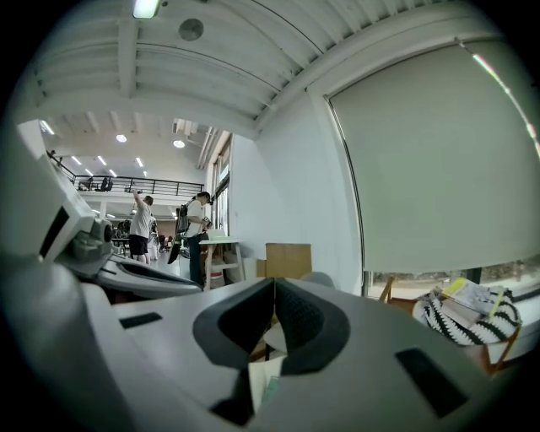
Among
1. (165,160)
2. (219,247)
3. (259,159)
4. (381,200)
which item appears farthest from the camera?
(165,160)

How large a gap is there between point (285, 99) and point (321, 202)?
4.534ft

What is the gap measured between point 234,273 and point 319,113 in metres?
2.435

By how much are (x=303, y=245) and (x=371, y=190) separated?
73.4 cm

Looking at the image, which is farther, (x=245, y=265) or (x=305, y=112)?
(x=245, y=265)

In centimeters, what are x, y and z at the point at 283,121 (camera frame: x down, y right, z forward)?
(-121.7, 11.0, 139.5)

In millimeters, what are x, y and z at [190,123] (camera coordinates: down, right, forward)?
(-3708, -3367, 3841)

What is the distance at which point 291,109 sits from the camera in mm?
1293

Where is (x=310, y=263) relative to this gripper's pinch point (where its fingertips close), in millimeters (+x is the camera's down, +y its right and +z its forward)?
(351, 308, 943)

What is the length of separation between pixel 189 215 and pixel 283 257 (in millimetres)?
1524

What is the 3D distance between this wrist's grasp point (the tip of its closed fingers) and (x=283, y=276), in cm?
129.5

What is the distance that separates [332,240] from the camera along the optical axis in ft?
3.042

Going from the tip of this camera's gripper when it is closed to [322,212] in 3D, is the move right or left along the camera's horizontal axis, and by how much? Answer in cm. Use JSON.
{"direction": "right", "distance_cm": 39.3}

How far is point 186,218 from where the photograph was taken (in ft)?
5.693

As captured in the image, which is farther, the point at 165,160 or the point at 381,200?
the point at 165,160

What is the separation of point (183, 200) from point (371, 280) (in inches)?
295.45

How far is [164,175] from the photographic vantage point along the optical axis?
16.324 feet

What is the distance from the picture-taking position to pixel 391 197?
735 millimetres

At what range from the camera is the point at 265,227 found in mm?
1614

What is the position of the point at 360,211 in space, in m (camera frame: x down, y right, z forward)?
(-0.046, 0.697, 0.930)

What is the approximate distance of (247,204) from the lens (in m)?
2.028

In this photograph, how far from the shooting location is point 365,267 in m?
0.867

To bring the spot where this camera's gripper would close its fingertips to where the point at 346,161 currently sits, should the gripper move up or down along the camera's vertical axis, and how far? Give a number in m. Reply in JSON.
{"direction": "up", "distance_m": 0.527}

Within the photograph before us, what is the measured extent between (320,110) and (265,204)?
4.004 ft

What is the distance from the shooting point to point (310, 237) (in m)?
1.079

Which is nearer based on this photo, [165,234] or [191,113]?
[191,113]

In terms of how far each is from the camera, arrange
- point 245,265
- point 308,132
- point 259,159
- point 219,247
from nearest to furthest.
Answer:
1. point 308,132
2. point 245,265
3. point 259,159
4. point 219,247
